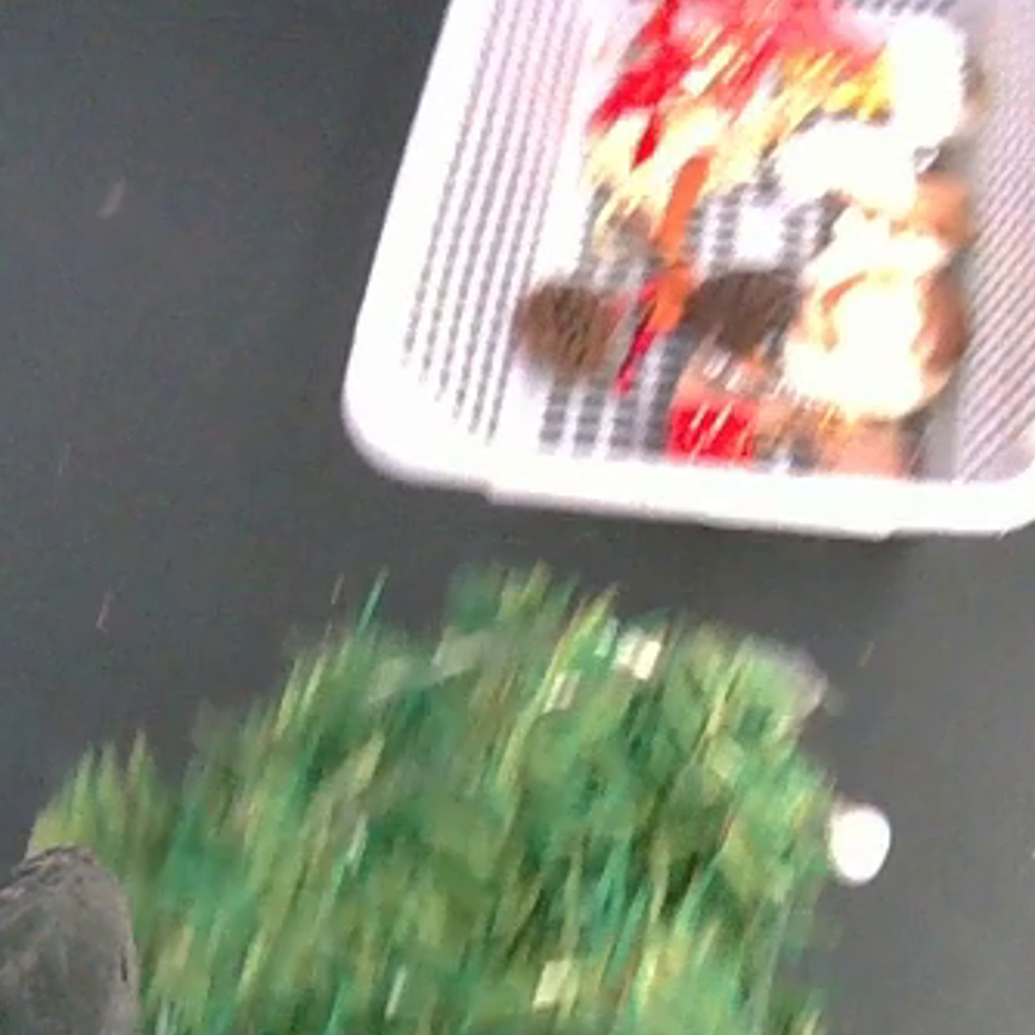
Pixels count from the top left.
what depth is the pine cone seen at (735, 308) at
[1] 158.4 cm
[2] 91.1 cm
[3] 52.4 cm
3
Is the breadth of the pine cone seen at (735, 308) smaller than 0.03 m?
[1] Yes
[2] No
2
